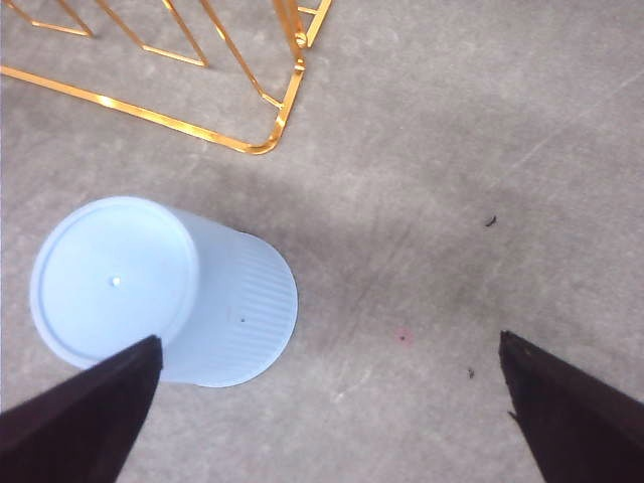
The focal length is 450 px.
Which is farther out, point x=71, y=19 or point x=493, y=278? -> My answer is point x=71, y=19.
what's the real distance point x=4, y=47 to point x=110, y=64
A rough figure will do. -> Looks like 8 cm.
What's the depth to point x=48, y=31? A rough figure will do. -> That's 30 cm.
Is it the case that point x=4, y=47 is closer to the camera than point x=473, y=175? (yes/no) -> no
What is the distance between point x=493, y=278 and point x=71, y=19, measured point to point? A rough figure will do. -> roughly 31 cm
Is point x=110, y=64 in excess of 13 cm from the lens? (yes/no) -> yes
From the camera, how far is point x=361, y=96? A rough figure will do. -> 27 cm or so.
